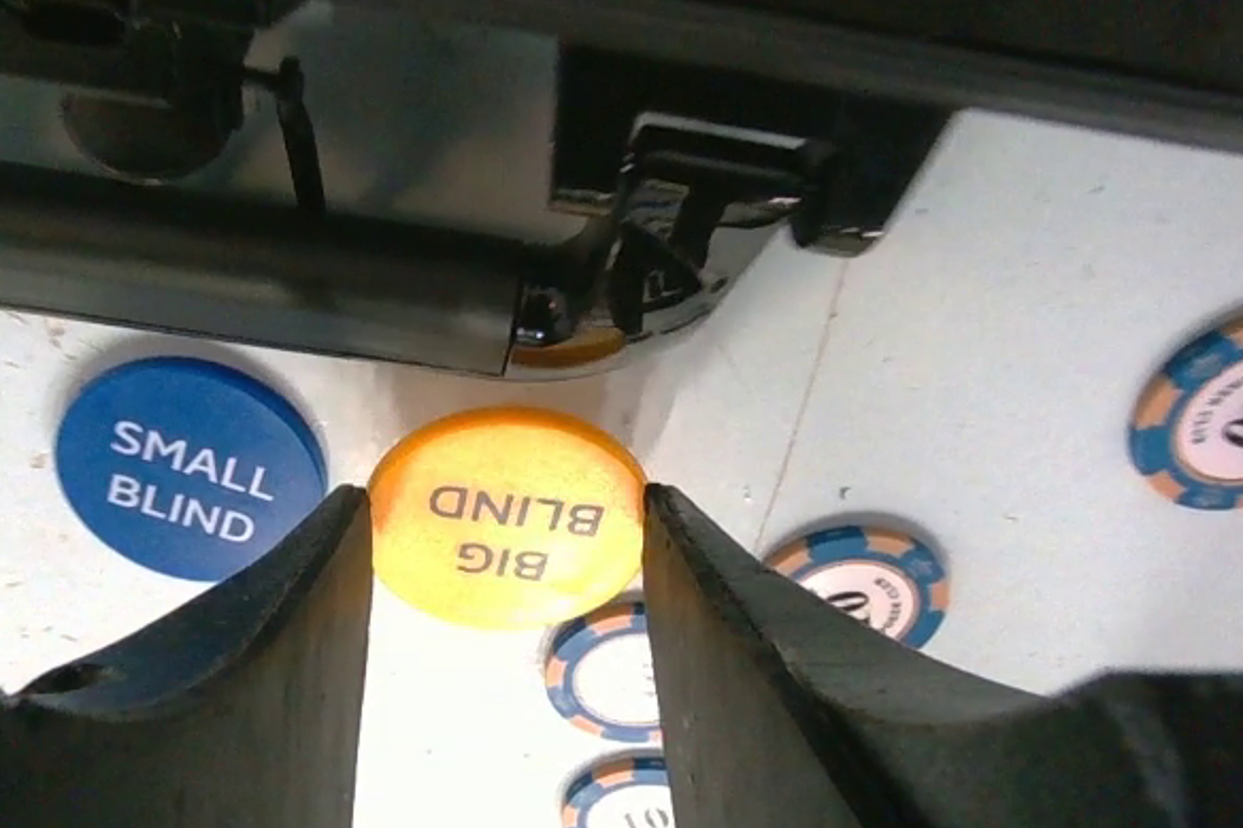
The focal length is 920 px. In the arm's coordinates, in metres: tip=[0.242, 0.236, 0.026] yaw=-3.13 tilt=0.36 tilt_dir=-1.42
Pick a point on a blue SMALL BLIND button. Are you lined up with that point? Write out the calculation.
Blue SMALL BLIND button: pixel (190, 458)
Spot straight below the gripper: (510, 504)
Offset right in the picture ≈ -0.058 m
Offset up in the picture ≈ -0.002 m
Picture right, in the arm's axes = (cos(yaw), sin(yaw)) = (cos(-3.13), sin(-3.13)) = (-1.000, -0.012)
Picture up, in the arm's axes = (-sin(yaw), cos(yaw)) = (0.012, -1.000)
Move = offset right × picture right + offset up × picture up = -0.058 × (-1.000, -0.012) + (-0.002) × (0.012, -1.000) = (0.058, 0.003) m
New position = tip + move = (0.242, 0.236) + (0.058, 0.003) = (0.300, 0.239) m
Length of the move = √(0.058² + 0.003²) = 0.058 m
Lined up (within 0.02 m)? 0.058 ≥ 0.02, so no
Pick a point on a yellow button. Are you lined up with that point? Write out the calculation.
Yellow button: pixel (509, 486)
Spot straight below the gripper: (510, 504)
Offset right in the picture ≈ 0.000 m
Offset up in the picture ≈ 0.006 m
Picture right, in the arm's axes = (cos(yaw), sin(yaw)) = (cos(-3.13), sin(-3.13)) = (-1.000, -0.012)
Picture up, in the arm's axes = (-sin(yaw), cos(yaw)) = (0.012, -1.000)
Move = offset right × picture right + offset up × picture up = 0.000 × (-1.000, -0.012) + 0.006 × (0.012, -1.000) = (0.000, -0.006) m
New position = tip + move = (0.242, 0.236) + (0.000, -0.006) = (0.242, 0.230) m
Length of the move = √(0.000² + (-0.006)²) = 0.006 m
Lined up (within 0.02 m)? 0.006 < 0.02, so yes
